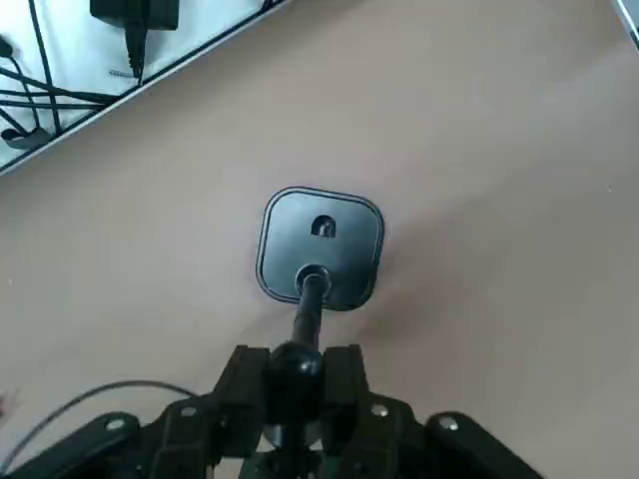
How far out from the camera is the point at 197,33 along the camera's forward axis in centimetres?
41.0

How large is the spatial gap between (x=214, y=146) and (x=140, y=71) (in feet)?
0.36

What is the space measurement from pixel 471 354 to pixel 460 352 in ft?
0.04

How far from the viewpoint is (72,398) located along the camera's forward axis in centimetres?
42.3

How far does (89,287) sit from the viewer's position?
1.367 ft

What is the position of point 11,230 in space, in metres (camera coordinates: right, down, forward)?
(-0.336, -0.015, 0.413)

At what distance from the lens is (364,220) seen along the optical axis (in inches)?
15.49

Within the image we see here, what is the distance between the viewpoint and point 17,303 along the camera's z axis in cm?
41.7

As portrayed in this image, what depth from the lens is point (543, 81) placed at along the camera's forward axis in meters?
0.41

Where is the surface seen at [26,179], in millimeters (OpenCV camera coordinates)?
(-318, -69, 411)

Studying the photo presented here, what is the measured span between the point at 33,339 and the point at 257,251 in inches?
10.43

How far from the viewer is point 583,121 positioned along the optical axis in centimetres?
40.9

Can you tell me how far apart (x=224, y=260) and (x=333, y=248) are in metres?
0.12

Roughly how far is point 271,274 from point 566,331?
0.33 metres

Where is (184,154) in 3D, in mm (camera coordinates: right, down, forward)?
(-147, -95, 410)

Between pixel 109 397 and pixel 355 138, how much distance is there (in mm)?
391

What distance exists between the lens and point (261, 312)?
41.8 cm

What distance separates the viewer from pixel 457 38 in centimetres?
40.4
